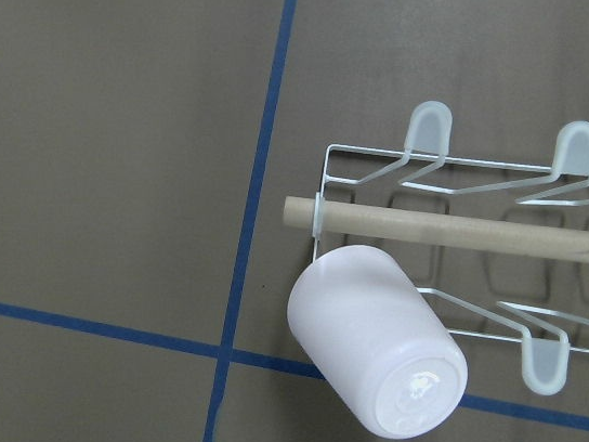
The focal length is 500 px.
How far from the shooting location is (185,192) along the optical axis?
1.330ft

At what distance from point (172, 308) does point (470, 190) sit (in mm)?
243

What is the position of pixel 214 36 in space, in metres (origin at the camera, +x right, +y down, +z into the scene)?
(-0.067, -0.155, 0.413)

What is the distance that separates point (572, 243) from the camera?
0.705ft

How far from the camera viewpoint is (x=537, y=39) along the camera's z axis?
39.4 cm

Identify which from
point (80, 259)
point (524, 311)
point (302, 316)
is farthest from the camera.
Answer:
point (80, 259)

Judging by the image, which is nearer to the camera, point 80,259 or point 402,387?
point 402,387

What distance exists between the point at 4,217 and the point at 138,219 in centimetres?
11.6

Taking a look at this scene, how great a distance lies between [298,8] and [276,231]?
0.186 metres

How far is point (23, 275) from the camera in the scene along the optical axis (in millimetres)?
410

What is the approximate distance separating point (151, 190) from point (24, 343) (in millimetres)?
162

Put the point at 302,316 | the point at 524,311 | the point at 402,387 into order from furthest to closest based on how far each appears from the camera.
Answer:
the point at 524,311 > the point at 302,316 > the point at 402,387

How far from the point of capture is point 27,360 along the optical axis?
0.405 meters

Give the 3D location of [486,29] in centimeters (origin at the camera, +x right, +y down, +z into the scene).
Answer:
(15.3, -15.2, 39.8)

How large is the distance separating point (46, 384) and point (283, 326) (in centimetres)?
19.8

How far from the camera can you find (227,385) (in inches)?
15.45

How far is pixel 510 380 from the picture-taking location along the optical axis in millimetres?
379

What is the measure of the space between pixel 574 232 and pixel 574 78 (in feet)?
0.752

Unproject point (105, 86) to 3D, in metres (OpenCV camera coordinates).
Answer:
(-0.160, -0.114, 0.416)

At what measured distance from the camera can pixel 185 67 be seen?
41.3 cm

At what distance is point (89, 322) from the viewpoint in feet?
1.323

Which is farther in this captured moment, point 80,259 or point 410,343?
point 80,259

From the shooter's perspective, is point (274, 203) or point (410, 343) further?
point (274, 203)
